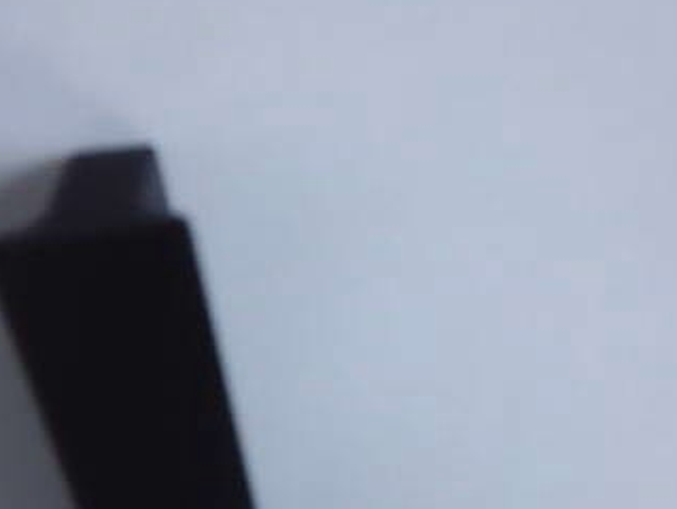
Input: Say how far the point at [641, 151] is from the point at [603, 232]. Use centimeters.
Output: 0.8
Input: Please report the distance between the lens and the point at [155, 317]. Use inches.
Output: 2.5
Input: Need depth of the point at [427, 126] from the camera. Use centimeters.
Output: 7.9
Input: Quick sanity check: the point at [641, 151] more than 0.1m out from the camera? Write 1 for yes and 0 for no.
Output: 0
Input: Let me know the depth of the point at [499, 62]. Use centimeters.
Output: 7.8
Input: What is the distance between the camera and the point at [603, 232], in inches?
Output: 3.4
